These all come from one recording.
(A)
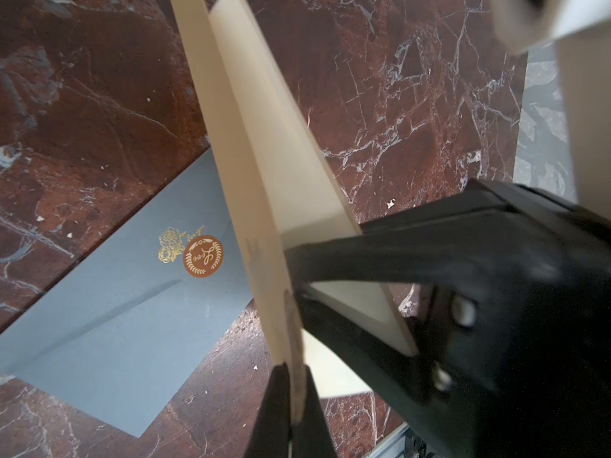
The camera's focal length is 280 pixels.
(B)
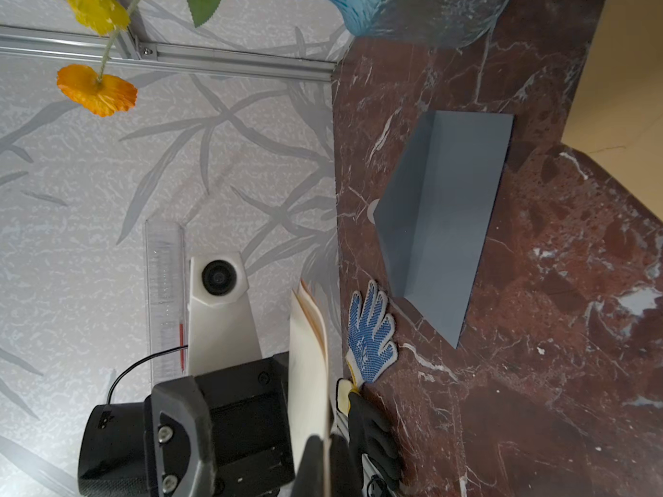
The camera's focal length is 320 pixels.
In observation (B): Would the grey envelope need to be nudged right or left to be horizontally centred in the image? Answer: left
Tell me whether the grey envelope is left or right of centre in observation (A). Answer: left
